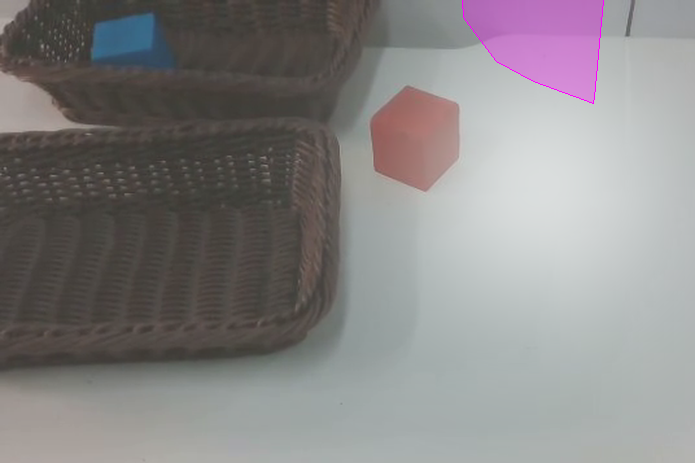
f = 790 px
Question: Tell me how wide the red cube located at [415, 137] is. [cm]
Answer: 7.5 cm, roughly.

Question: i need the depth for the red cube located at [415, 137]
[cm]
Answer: I'd estimate 55.8 cm.

